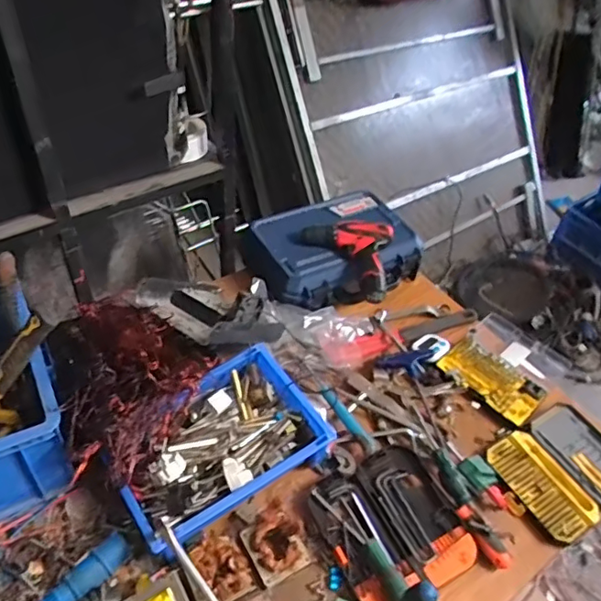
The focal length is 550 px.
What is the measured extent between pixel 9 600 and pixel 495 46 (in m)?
2.681

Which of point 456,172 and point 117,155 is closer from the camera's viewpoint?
point 117,155

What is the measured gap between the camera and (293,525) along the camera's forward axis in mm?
819

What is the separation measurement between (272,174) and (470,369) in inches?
50.05

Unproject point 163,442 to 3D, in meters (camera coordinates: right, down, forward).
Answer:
(-0.209, 0.216, 0.842)

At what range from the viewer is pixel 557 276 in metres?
2.475

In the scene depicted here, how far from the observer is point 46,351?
2.749 ft

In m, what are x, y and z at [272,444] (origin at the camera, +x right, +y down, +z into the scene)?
(-0.043, 0.225, 0.860)

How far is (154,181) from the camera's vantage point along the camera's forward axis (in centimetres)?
116.6

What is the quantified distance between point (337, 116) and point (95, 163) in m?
1.186

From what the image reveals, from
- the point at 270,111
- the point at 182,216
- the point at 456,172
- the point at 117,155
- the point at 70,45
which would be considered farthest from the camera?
the point at 456,172

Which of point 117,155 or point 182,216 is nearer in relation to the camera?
point 117,155

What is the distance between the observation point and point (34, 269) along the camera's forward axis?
1317 millimetres

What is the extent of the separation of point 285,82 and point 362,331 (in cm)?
114.5

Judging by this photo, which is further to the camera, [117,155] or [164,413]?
[117,155]

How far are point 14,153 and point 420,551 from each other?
93.8 centimetres

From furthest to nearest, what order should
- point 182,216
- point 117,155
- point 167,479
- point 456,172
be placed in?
1. point 456,172
2. point 182,216
3. point 117,155
4. point 167,479

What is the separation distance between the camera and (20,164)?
97.0 centimetres

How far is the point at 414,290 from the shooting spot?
4.342 ft

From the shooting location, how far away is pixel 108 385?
78.4 centimetres

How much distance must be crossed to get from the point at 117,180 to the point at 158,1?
0.335 m

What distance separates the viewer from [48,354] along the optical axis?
835 millimetres

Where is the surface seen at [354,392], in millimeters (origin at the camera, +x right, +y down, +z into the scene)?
(102, 175, 1048)
